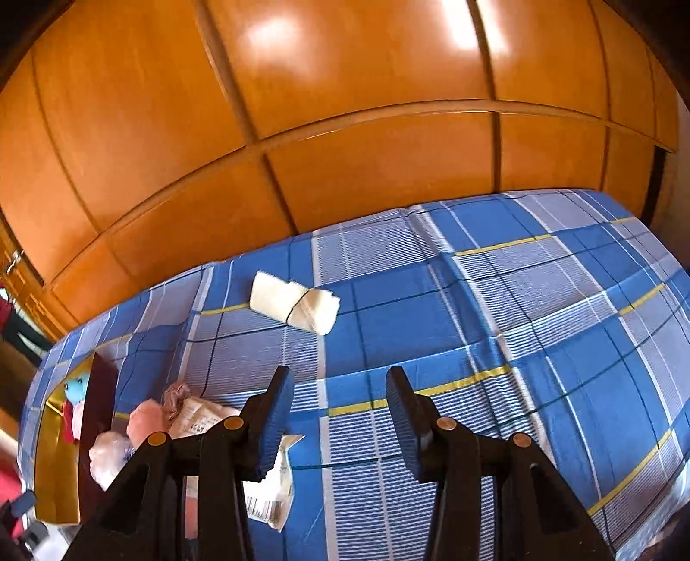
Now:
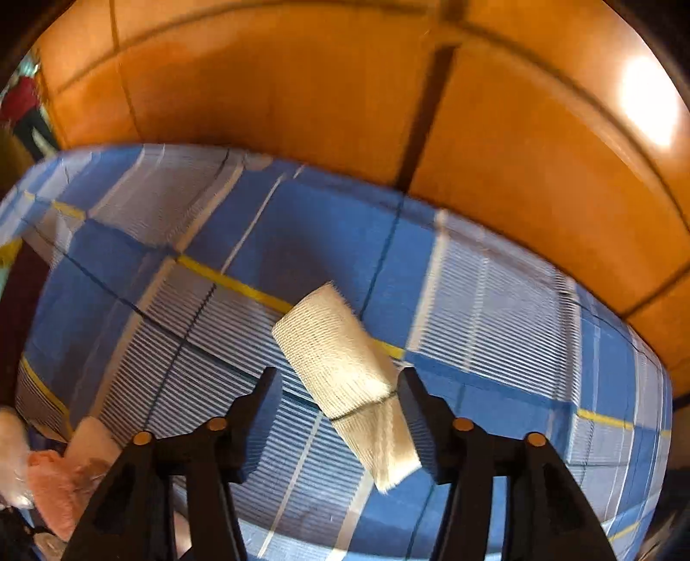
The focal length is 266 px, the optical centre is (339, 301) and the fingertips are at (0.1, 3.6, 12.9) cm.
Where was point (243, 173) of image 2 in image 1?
[214, 268]
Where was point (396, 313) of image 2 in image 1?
[305, 277]
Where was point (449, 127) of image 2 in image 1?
[290, 189]
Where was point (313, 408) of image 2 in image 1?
[282, 327]
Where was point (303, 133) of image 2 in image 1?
[234, 238]
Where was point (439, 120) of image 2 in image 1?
[284, 189]
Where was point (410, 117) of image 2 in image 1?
[273, 197]
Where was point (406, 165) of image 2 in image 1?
[288, 220]
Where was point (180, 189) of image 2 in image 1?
[185, 292]
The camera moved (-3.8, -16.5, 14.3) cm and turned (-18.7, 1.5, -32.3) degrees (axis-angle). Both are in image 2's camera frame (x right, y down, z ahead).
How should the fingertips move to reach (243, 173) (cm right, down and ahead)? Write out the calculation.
In image 1: (214, 268)
Lens distortion: significant, but it mostly cancels in the depth
Corrected for the turn = (214, 268) rotated by (18.7, -1.5, 32.3) degrees = (256, 98)
Disparity in y = 98 - 173 = -75 px
Pixels from centre = 98 - 301 = -203 px
Depth = (focal length * move down - pixels from centre * move ahead) / disparity = (266 * (-16.5) - (-203) * 14.3) / (-75) = (-4389 - (-2902.9)) / (-75) = -1486.1 / (-75) = 19.8 cm
Right of the camera: about -8.3 cm
Down from the camera: about -10.9 cm
Offset = (right, down, depth) - fingertips = (-8.3, -10.9, 19.8) - (0.1, 3.6, 12.9) = (-8.4, -14.5, 6.9) cm
Would closing now pinch that exact spot? no
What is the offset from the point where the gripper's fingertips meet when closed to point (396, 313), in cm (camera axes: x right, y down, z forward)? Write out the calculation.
In image 1: (305, 277)
Lens distortion: small
Corrected for the turn = (305, 277) rotated by (18.7, -1.5, 32.3) degrees = (340, 169)
Disparity in y = 169 - 313 = -144 px
Pixels from centre = 169 - 301 = -132 px
Depth = (focal length * move down - pixels from centre * move ahead) / disparity = (266 * (-16.5) - (-132) * 14.3) / (-144) = (-4389 - (-1887.6)) / (-144) = -2501.4 / (-144) = 17.4 cm
Right of the camera = (x - centre x) * depth / focal length = (396 - 339) * 17.4 / 266 = 3.7 cm
Down from the camera = (y - centre y) * depth / focal length = (313 - 301) * 17.4 / 266 = 0.8 cm
Offset = (right, down, depth) - fingertips = (3.7, 0.8, 17.4) - (0.1, 3.6, 12.9) = (3.6, -2.8, 4.5) cm
Would closing now pinch that exact spot? no
